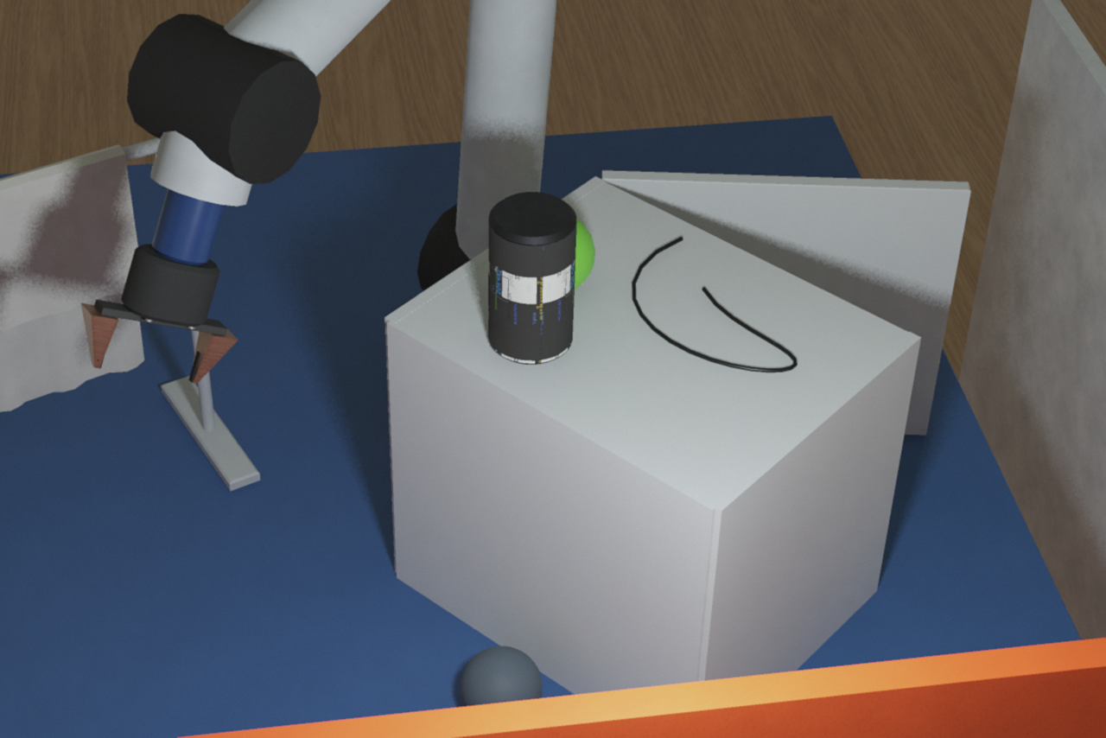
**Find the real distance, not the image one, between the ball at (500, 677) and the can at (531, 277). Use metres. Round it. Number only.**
0.3

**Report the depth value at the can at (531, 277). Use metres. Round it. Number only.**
1.5

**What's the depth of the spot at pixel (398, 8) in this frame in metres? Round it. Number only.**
4.2

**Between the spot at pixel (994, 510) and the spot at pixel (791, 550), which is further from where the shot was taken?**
spot at pixel (994, 510)

